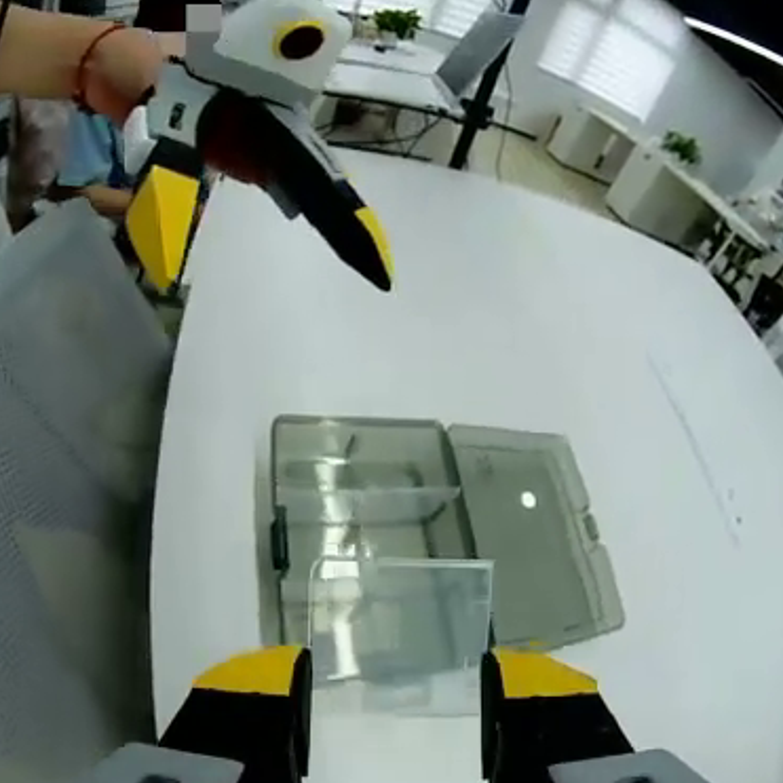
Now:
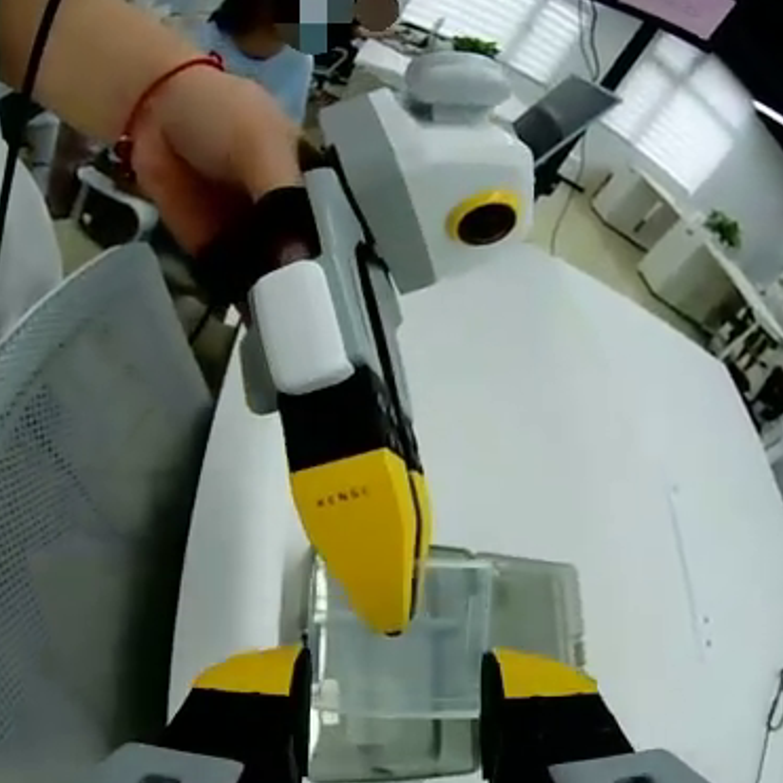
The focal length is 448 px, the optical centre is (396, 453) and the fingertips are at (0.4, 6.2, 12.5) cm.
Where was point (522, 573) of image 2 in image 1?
[507, 447]
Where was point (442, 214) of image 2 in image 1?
[266, 47]
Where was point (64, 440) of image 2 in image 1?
[25, 374]
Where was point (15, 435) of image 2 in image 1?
out of view
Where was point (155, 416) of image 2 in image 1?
[115, 360]
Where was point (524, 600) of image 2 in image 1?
[515, 475]
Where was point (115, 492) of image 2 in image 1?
[79, 427]
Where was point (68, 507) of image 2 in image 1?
[34, 436]
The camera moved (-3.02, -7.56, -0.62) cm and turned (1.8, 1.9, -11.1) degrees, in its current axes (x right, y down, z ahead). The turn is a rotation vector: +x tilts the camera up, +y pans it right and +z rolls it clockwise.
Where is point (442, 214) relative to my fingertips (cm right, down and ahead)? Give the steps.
Match in image 1: (266, 47)
Lens distortion: too large to triangulate
Depth ≈ 13.4 cm
Right of the camera ≈ 1.5 cm
Down from the camera ≈ -8.0 cm
Offset = (right, down, depth) − fingertips = (1.5, -8.0, 13.4) − (0.4, 6.2, 12.5) = (1.1, -14.2, 0.9) cm
Between the fingers? no
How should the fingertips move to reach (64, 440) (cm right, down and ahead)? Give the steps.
Match in image 1: (25, 374)
Lens distortion: too large to triangulate
Depth ≈ 19.5 cm
Right of the camera ≈ -18.1 cm
Down from the camera ≈ -0.7 cm
Offset = (right, down, depth) − fingertips = (-18.1, -0.7, 19.5) − (0.4, 6.2, 12.5) = (-18.5, -6.9, 7.0) cm
Between the fingers? no
